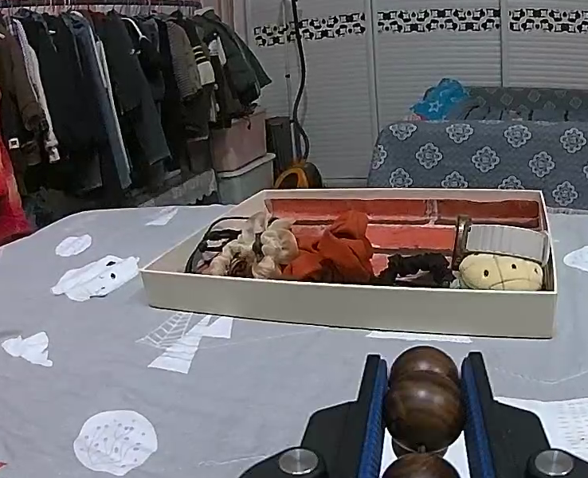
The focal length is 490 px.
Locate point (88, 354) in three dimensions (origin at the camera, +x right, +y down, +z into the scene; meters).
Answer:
(-0.166, 0.086, 0.357)

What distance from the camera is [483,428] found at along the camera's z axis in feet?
0.259

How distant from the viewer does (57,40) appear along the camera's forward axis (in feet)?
5.228

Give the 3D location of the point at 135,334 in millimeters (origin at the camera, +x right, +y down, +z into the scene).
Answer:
(-131, 74, 378)

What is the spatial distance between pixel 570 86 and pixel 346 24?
167.1cm

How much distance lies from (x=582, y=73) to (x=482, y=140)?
2.136m

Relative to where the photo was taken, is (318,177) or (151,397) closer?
(151,397)

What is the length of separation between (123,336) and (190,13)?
253.5cm

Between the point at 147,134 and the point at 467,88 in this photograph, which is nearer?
the point at 147,134

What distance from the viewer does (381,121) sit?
351.3cm

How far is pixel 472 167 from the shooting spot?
145.7 cm

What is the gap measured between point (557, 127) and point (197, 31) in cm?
185.4

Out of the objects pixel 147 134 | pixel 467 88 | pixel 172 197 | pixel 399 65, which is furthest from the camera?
pixel 399 65

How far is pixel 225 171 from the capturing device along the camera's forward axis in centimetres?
301.4

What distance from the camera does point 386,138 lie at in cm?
153.3

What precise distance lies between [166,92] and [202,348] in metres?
2.078

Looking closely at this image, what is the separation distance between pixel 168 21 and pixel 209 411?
92.06 inches

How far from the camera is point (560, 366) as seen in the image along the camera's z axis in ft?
0.830

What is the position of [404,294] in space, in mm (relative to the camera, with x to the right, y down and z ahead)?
(72, 36, 316)

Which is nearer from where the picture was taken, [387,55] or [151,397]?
[151,397]

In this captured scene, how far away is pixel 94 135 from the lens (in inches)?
69.57

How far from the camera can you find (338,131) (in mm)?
3659

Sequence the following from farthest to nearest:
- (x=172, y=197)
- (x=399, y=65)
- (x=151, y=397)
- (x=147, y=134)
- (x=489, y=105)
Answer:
(x=399, y=65) → (x=489, y=105) → (x=172, y=197) → (x=147, y=134) → (x=151, y=397)
